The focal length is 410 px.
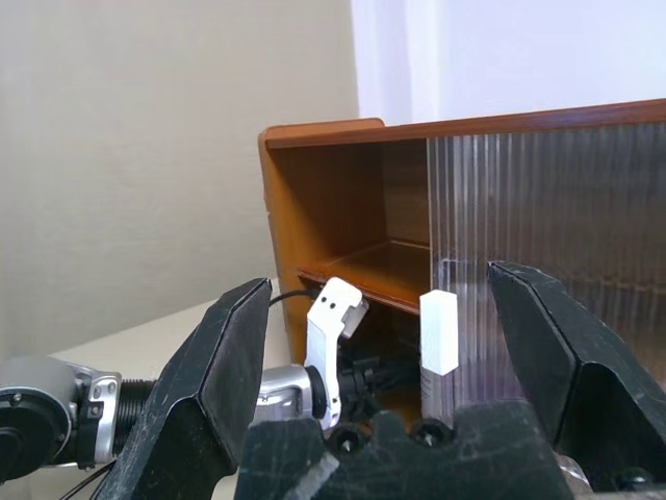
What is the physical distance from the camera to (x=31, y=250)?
0.657m

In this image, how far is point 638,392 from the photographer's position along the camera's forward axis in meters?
0.061

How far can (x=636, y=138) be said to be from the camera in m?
0.177

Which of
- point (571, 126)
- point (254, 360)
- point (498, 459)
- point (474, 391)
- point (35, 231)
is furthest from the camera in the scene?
point (35, 231)

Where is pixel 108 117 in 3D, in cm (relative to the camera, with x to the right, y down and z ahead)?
(-37.3, -22.8, 68.7)

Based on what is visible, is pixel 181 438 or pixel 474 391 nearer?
pixel 181 438

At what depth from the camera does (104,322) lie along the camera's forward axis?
73.3cm

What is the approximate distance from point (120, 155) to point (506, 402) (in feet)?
2.551

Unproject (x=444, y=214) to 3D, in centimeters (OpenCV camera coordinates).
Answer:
(7.0, -2.2, 24.7)

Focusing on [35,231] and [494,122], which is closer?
[494,122]

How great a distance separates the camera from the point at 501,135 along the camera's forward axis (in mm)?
224

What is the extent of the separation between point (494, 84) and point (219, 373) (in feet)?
2.684

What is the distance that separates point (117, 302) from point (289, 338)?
44.9 cm

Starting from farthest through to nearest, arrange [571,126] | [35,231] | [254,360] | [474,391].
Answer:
[35,231] → [474,391] → [571,126] → [254,360]

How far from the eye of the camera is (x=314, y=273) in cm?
42.0

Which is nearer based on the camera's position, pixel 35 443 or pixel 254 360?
pixel 254 360

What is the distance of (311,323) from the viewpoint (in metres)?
0.344

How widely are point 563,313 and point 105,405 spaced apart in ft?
0.972

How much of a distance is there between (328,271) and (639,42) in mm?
578

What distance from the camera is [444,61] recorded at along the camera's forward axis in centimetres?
80.5

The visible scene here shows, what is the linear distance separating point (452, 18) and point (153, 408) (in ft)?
2.957

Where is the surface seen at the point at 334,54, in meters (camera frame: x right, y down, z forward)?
(0.014, -0.445, 0.921)

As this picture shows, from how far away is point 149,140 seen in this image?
2.396 feet
